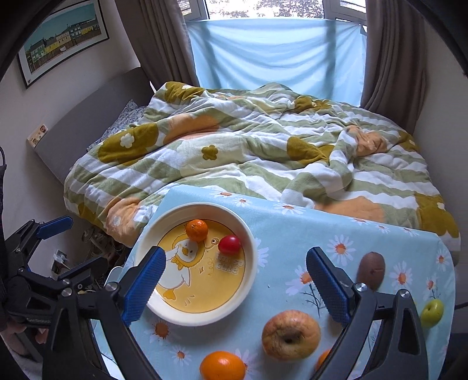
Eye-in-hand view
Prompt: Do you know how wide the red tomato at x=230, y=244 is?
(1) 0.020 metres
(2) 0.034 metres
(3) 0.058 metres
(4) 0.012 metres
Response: 2

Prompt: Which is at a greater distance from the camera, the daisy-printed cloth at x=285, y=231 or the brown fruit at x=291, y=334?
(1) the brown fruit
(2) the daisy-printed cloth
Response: 2

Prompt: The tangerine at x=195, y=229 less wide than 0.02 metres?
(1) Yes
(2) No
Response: 2

